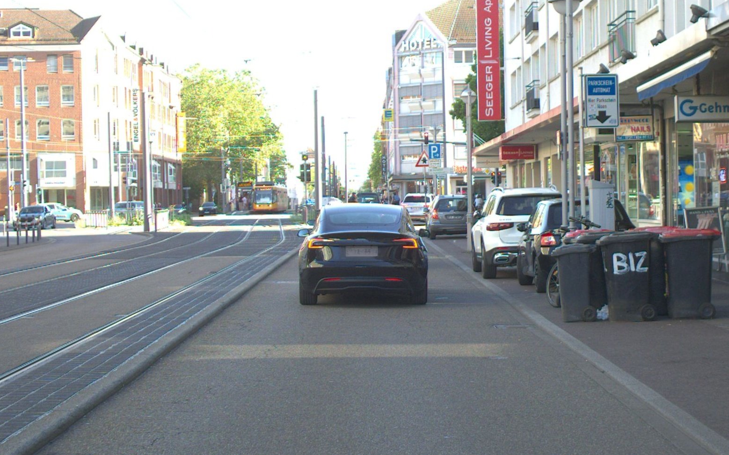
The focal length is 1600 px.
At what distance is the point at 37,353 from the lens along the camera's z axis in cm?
1498

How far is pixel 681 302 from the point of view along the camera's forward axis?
765 inches

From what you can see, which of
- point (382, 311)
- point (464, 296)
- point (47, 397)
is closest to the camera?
point (47, 397)

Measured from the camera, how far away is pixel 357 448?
32.1 ft

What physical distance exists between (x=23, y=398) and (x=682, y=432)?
4723 mm

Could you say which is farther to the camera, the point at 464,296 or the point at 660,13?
the point at 660,13

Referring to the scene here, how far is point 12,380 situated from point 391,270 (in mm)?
9549

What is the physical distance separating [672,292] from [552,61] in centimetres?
4188

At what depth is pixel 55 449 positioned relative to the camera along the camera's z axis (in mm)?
9669

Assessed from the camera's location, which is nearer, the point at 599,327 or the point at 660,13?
the point at 599,327

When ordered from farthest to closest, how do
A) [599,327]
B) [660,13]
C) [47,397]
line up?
[660,13] → [599,327] → [47,397]

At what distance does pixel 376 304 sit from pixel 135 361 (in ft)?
27.5

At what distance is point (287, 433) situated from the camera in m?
10.4

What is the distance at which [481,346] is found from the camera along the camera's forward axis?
16.3m

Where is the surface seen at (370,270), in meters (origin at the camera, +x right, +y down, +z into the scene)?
(0.09, 0.58, 21.93)

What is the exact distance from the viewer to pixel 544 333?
1797cm

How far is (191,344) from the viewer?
16631mm

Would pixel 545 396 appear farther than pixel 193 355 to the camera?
No

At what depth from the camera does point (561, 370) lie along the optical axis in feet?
46.1

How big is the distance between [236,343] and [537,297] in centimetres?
789

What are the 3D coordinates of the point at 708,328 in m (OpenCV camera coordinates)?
(3.77, 1.10, 17.51)

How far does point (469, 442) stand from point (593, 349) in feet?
20.0

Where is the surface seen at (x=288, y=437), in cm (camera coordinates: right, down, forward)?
(-48, 133, 1018)
